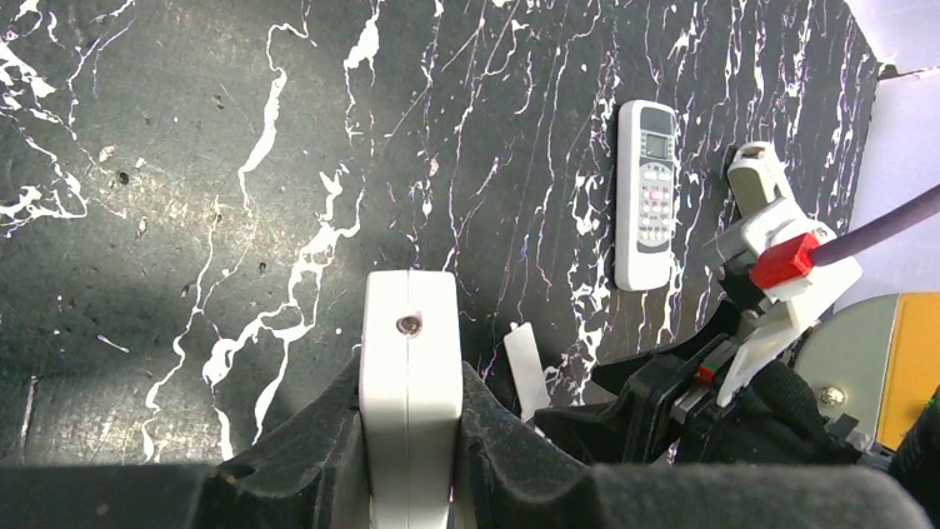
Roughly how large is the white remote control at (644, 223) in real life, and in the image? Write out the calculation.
Real size ≈ 13.2 cm
Opposite edges: (643, 289), (648, 102)
Size in the image = √((648 − 643)² + (289 − 102)²) = 187 px
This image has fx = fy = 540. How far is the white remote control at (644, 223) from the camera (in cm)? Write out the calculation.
Distance = focal length × real size ÷ size in the image = 540 × 13.2 ÷ 187 = 38.1 cm
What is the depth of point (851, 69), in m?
0.651
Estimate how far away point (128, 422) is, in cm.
21.3
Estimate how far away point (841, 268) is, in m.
0.202
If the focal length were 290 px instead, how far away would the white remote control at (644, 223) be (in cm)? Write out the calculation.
Distance = focal length × real size ÷ size in the image = 290 × 13.2 ÷ 187 = 20.5 cm
